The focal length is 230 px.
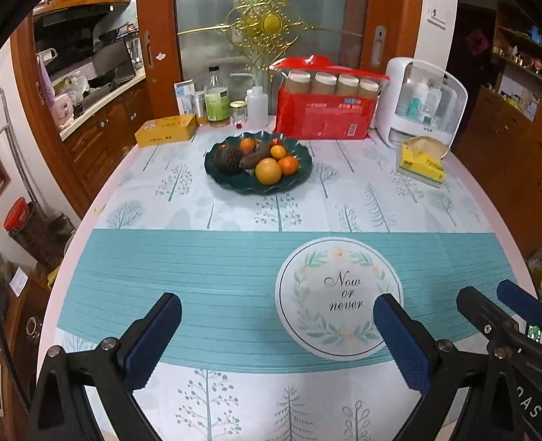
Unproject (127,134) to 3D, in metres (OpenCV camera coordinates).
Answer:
(-1.152, -0.699, 1.489)

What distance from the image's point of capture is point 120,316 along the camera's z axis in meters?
0.27

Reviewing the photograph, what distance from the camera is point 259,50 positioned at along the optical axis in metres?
0.58

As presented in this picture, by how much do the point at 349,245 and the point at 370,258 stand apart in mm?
43

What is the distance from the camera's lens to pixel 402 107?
523 mm

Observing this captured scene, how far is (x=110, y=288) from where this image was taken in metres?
0.30

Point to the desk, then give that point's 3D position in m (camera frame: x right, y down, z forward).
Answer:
[239, 269], at (-0.048, 0.073, 0.336)

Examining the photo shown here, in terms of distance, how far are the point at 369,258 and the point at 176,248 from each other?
321mm

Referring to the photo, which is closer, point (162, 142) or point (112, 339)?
point (112, 339)

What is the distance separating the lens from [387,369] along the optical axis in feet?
0.75

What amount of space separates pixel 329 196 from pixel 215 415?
42.0 cm

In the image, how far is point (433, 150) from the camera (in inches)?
18.24

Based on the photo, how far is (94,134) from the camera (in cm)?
108.8

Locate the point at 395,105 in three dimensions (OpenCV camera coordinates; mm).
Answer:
(336, -319, 503)

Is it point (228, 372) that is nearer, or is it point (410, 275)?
point (228, 372)

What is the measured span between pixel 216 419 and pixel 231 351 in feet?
0.32

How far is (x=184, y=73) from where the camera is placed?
610 mm

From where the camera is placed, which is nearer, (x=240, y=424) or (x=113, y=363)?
(x=113, y=363)
